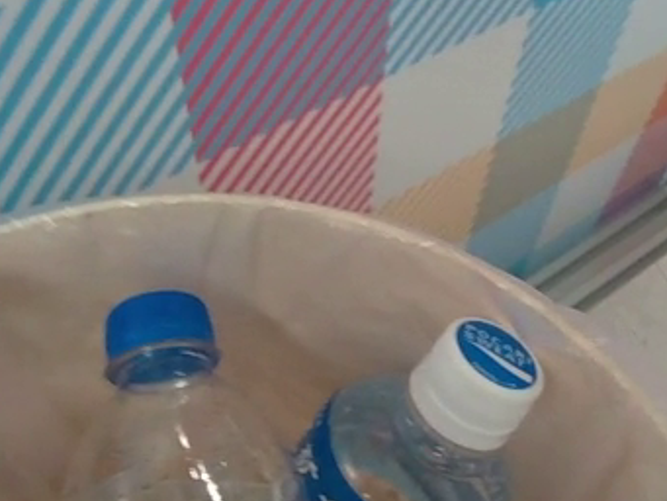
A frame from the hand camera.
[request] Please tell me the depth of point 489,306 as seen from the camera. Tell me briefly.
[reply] Roughly 8.2in from the viewpoint.
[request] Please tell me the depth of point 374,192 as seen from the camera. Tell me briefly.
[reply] Roughly 15.0in from the viewpoint.
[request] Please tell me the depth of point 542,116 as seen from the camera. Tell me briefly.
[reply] Roughly 17.1in from the viewpoint.
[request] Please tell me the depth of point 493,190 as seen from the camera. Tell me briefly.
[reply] Roughly 18.3in from the viewpoint.
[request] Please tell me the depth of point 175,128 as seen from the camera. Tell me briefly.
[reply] Roughly 10.6in from the viewpoint.
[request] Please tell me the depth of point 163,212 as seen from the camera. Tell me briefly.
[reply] Roughly 8.6in from the viewpoint.
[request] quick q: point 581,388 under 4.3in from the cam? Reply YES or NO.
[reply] NO.
